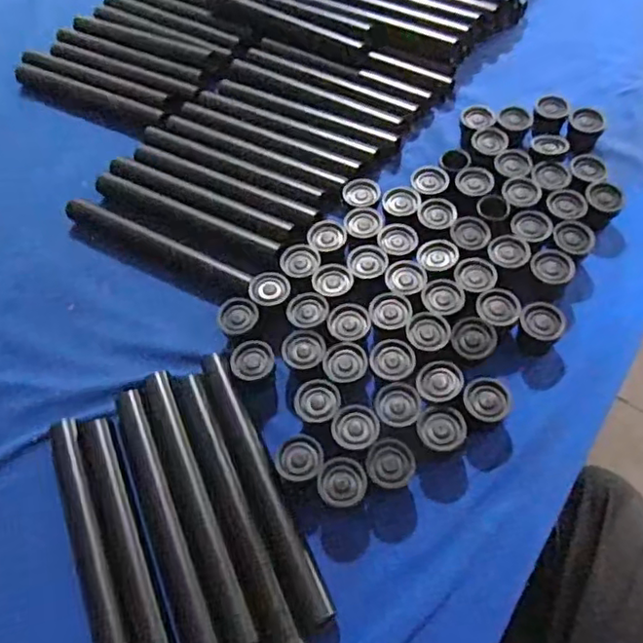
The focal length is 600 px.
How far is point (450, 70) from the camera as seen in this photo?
2.169 feet

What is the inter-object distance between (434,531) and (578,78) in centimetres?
52.3

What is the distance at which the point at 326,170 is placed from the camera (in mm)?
598

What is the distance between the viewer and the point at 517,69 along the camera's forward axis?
68.8 cm

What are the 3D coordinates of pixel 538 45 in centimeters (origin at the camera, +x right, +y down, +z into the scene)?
(25.4, -32.4, 70.4)

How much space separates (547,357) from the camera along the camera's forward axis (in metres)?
0.492

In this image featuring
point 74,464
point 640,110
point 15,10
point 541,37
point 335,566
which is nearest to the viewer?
point 335,566

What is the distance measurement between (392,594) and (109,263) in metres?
0.392

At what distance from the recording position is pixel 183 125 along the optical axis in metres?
0.648

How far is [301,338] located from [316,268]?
0.233 feet

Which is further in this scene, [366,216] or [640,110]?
[640,110]

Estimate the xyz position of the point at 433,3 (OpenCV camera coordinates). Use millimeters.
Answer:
(128, -364, 688)

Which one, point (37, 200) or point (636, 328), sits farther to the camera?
point (37, 200)

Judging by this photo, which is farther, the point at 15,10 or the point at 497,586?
the point at 15,10

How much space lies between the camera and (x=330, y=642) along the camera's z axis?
39.4cm

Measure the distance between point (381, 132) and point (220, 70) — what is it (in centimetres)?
20.8

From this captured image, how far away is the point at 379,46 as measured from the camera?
67.3 centimetres

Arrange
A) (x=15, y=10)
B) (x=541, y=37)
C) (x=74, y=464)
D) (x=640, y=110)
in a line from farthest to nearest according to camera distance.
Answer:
(x=15, y=10)
(x=541, y=37)
(x=640, y=110)
(x=74, y=464)

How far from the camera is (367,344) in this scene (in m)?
0.486

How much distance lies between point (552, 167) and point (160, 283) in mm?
384

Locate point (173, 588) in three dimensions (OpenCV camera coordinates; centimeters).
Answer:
(-10.2, 18.5, 41.5)
